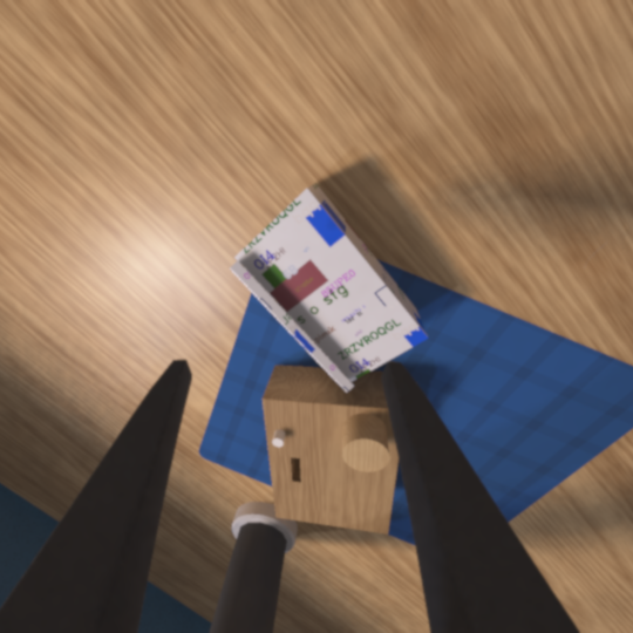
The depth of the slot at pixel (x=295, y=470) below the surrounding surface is 1.3 cm.
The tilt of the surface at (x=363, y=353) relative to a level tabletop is 0 degrees.
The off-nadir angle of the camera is 27 degrees.
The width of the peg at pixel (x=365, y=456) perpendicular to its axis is 3.6 cm.
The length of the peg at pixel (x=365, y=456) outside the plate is 2.8 cm.
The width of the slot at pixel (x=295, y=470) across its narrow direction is 0.9 cm.
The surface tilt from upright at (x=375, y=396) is 0 degrees.
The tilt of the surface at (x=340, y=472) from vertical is 90 degrees.
